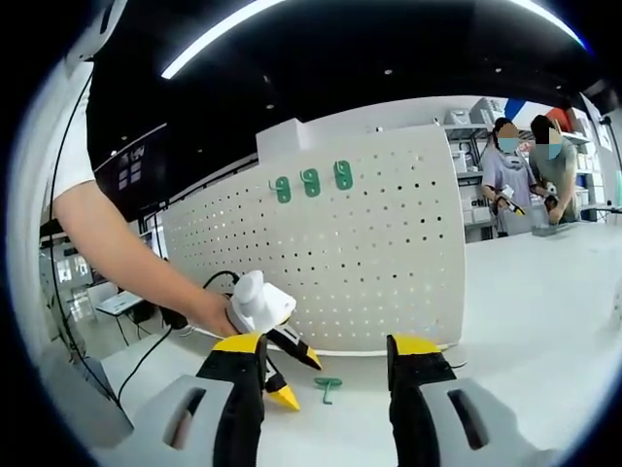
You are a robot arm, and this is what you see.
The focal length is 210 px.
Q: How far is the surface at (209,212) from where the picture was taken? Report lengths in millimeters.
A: 398 mm
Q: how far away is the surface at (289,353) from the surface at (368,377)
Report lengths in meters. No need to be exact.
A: 0.14 m
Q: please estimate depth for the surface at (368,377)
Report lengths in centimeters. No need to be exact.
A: 27 cm
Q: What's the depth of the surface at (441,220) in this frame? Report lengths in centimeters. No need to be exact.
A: 26 cm
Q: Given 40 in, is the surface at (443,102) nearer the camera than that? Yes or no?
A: No
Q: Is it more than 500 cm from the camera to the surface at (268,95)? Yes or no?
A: No
